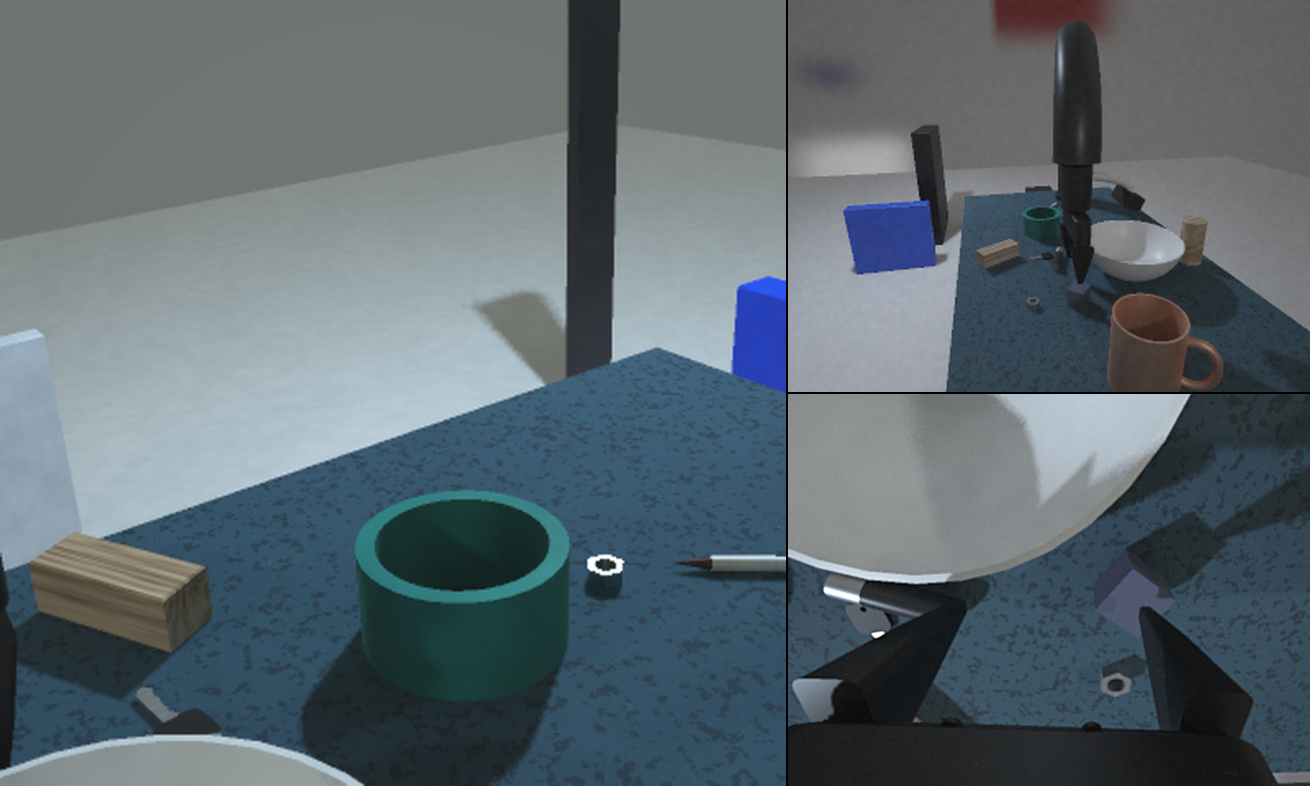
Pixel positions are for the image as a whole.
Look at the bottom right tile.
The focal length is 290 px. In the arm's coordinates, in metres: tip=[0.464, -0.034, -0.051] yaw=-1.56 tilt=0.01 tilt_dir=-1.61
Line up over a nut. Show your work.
Nut: at (1115, 685)
Going straight down, the gripper lands at: (1058, 575)
Error right in the picture ≈ 0.040 m
Error up in the picture ≈ -0.081 m
Picture right, in the arm's axes = (cos(yaw), sin(yaw)) = (cos(-1.56), sin(-1.56)) = (0.011, -1.000)
Picture up, in the arm's axes = (-sin(yaw), cos(yaw)) = (1.000, 0.011)
Move = error right × picture right + error up × picture up = 0.040 × (0.011, -1.000) + (-0.081) × (1.000, 0.011) = (-0.081, -0.041) m
Target = tip + move = (0.464, -0.034) + (-0.081, -0.041) = (0.383, -0.075) m
Distance to move = √((-0.081)² + (-0.041)²) = 0.091 m
Lined up before the move (within 0.02 m)? 0.091 ≥ 0.02, so no
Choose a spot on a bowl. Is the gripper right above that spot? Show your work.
Bowl: at (968, 396)
Going straight down, the gripper lands at: (1058, 575)
Error right in the picture ≈ -0.039 m
Error up in the picture ≈ 0.089 m
Picture right, in the arm's axes = (cos(yaw), sin(yaw)) = (cos(-1.56), sin(-1.56)) = (0.011, -1.000)
Picture up, in the arm's axes = (-sin(yaw), cos(yaw)) = (1.000, 0.011)
Move = error right × picture right + error up × picture up = -0.039 × (0.011, -1.000) + 0.089 × (1.000, 0.011) = (0.089, 0.040) m
Target = tip + move = (0.464, -0.034) + (0.089, 0.040) = (0.553, 0.006) m
Distance to move = √(0.089² + 0.040²) = 0.098 m
Lined up (within 0.02 m)? 0.098 ≥ 0.02, so no
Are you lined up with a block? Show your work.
Block: at (1130, 592)
Going straight down, the gripper lands at: (1058, 575)
Error right in the picture ≈ 0.038 m
Error up in the picture ≈ 0.007 m (measured parallel to the ground, though from here the point appears below the landing spot)
Picture right, in the arm's axes = (cos(yaw), sin(yaw)) = (cos(-1.56), sin(-1.56)) = (0.011, -1.000)
Picture up, in the arm's axes = (-sin(yaw), cos(yaw)) = (1.000, 0.011)
Move = error right × picture right + error up × picture up = 0.038 × (0.011, -1.000) + 0.007 × (1.000, 0.011) = (0.007, -0.038) m
Target = tip + move = (0.464, -0.034) + (0.007, -0.038) = (0.471, -0.072) m
Distance to move = √(0.007² + (-0.038)²) = 0.039 m
Lined up (within 0.02 m)? 0.039 ≥ 0.02, so no
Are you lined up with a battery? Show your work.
Battery: at (883, 594)
Going straight down, the gripper lands at: (1058, 575)
Error right in the picture ≈ -0.093 m
Error up in the picture ≈ -0.006 m
Picture right, in the arm's axes = (cos(yaw), sin(yaw)) = (cos(-1.56), sin(-1.56)) = (0.011, -1.000)
Picture up, in the arm's axes = (-sin(yaw), cos(yaw)) = (1.000, 0.011)
Move = error right × picture right + error up × picture up = -0.093 × (0.011, -1.000) + (-0.006) × (1.000, 0.011) = (-0.007, 0.093) m
Target = tip + move = (0.464, -0.034) + (-0.007, 0.093) = (0.457, 0.059) m
Distance to move = √((-0.007)² + 0.093²) = 0.093 m
Lined up (within 0.02 m)? 0.093 ≥ 0.02, so no
